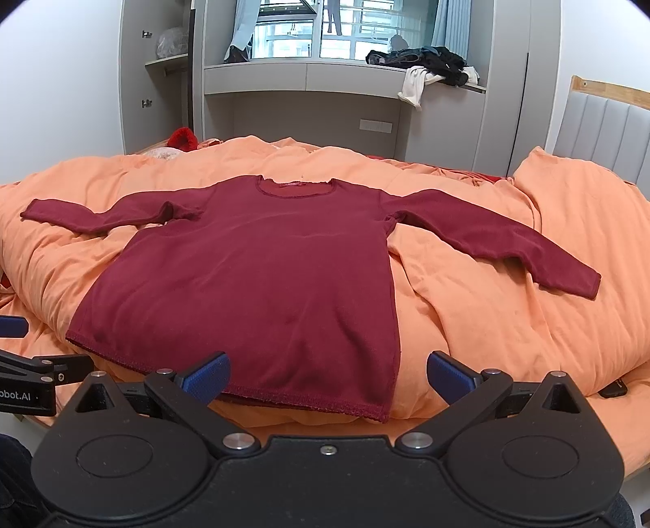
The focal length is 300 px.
The distance from the camera to pixel 413,275 comes out to 368 millimeters.
Pixel 350,113 is at a depth of 2136 millimeters.
Comparing how far pixel 578,237 and pixel 102,151 are from the camera, the nearer is pixel 578,237.
From where the picture was taken, pixel 115,185 is about 652 millimeters away.
When pixel 485,254 and pixel 426,111 are compared by camera distance, the farther is pixel 426,111.
